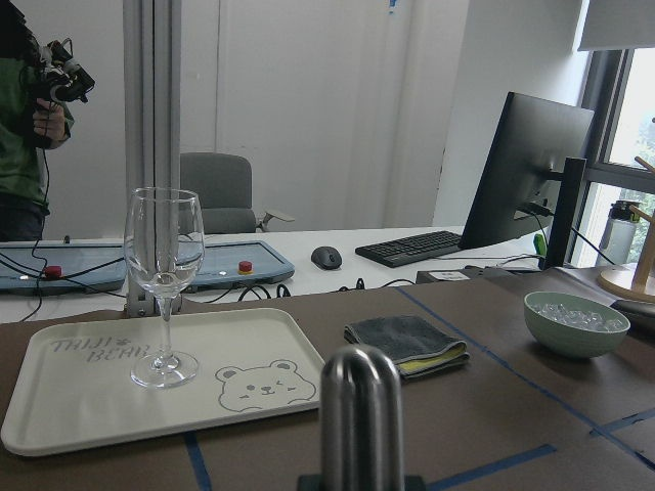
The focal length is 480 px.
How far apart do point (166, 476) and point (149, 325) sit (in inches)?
10.10

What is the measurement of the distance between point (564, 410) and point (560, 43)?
2.57m

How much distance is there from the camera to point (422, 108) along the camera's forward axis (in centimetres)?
246.4

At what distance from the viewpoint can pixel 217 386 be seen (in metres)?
0.50

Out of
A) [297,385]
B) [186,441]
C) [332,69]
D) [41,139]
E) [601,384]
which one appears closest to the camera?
[186,441]

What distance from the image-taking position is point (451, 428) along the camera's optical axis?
478mm

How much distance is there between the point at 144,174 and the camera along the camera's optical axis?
583 millimetres

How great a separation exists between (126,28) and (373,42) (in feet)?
7.86

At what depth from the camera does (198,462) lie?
1.307ft

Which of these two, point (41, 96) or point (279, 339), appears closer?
point (279, 339)

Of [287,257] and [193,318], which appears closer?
[193,318]

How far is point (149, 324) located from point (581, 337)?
0.55 meters

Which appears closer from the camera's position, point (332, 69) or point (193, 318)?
point (193, 318)

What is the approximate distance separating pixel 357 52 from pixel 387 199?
872 mm

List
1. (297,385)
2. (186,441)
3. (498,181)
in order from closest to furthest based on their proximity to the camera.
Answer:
(186,441) < (297,385) < (498,181)

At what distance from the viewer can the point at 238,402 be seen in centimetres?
47.9

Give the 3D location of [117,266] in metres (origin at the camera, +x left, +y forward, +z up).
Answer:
(0.448, 1.011, -0.039)

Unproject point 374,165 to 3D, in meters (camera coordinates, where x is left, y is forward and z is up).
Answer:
(-0.268, 2.774, 0.485)

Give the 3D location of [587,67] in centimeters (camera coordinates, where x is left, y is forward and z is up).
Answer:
(-147.5, 269.3, 103.0)

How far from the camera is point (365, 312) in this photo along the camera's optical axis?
726mm

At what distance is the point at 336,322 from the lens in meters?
0.68

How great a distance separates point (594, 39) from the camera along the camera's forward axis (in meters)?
2.52

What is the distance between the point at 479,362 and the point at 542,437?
0.14m
